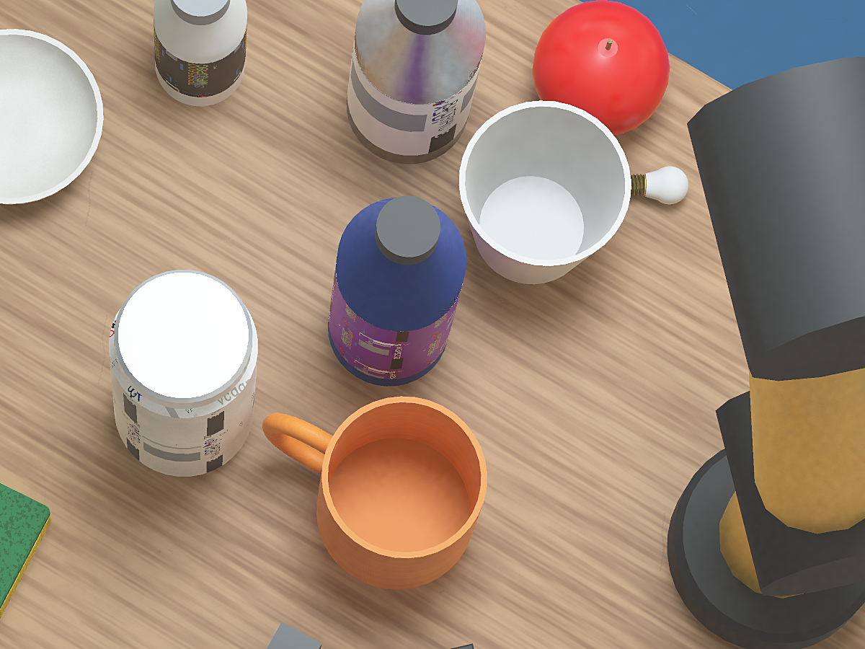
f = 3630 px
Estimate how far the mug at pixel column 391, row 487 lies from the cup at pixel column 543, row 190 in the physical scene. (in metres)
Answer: 0.18m
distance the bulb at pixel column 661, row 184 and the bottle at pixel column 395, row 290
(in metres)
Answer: 0.21m
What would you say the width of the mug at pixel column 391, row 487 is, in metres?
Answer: 0.09m
